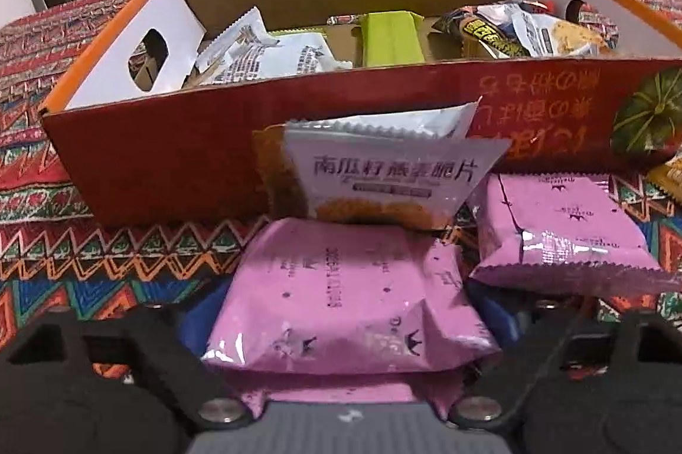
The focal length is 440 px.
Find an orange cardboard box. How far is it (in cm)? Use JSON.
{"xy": [164, 151], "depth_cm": 16.7}
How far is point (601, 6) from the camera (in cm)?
25.9
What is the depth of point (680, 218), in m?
0.181
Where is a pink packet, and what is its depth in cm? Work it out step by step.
Pixel: (321, 298)
Opposite edges: (228, 292), (468, 304)
Apparent size = sqrt((468 - 228)^2 + (304 - 292)^2) = 240 px
True size ≈ 7.1 cm
Distance = focal length * true size / apparent size = 440 * 7.1 / 240 = 13.0 cm
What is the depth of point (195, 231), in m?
0.193
